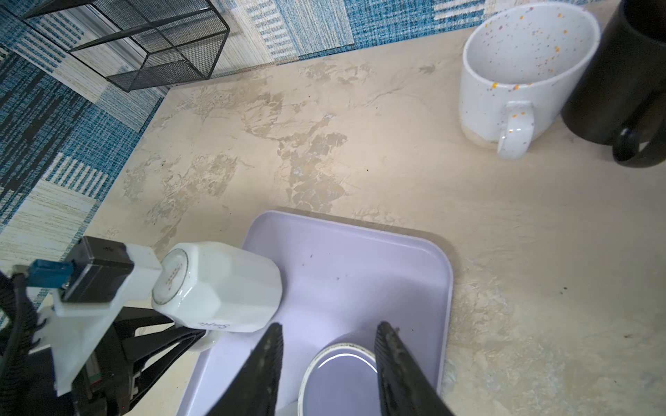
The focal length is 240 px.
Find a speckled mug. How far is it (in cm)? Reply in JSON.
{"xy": [528, 52], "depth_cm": 23.3}
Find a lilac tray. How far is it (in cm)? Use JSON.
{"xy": [361, 276], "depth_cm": 26.6}
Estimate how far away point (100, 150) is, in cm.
63.4
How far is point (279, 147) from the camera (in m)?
0.41
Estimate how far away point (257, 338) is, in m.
0.29
